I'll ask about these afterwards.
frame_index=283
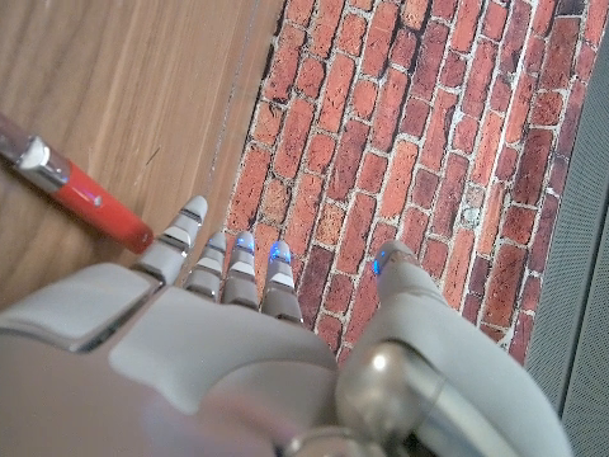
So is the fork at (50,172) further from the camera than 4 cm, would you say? Yes
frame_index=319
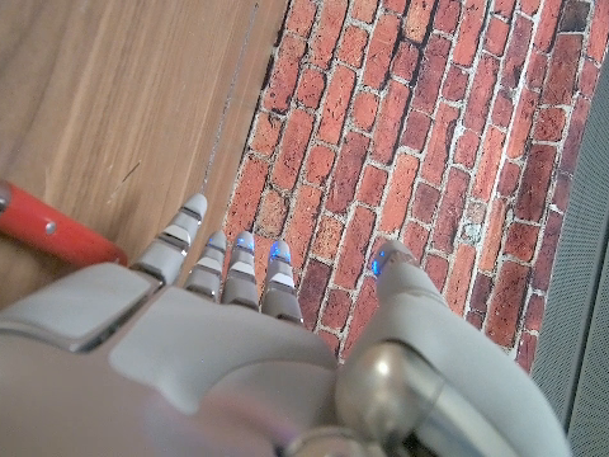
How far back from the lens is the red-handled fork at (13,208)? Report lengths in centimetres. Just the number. 8.0
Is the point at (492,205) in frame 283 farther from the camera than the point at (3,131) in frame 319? Yes
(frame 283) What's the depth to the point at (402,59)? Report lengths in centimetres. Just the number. 73.1
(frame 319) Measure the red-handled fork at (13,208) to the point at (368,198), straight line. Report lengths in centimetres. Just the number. 65.0
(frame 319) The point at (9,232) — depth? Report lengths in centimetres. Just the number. 8.4
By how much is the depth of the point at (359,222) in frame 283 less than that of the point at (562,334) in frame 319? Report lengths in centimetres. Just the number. 57.4
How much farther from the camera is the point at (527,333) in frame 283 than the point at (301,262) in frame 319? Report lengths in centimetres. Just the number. 10.7
